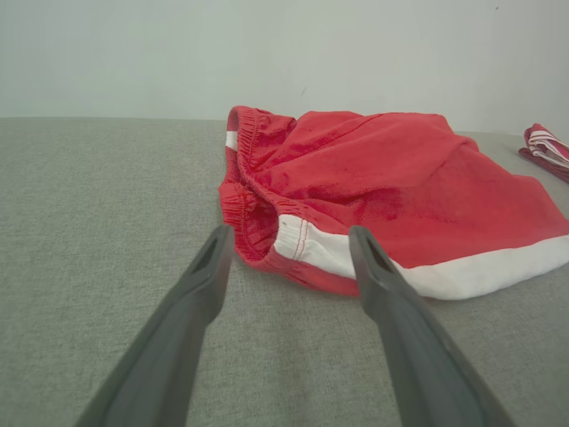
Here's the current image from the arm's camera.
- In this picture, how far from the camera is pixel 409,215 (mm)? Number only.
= 235
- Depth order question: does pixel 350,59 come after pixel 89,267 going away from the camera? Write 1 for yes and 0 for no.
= 1
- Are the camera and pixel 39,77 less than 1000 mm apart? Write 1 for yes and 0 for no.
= 1
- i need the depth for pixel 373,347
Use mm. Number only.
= 161
